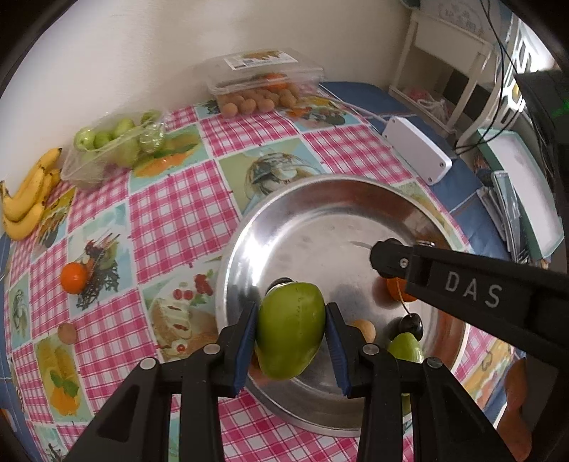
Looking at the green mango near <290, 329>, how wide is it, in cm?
3.4 centimetres
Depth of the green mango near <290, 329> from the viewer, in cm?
9.8 centimetres
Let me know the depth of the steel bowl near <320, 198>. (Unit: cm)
21.2 centimetres
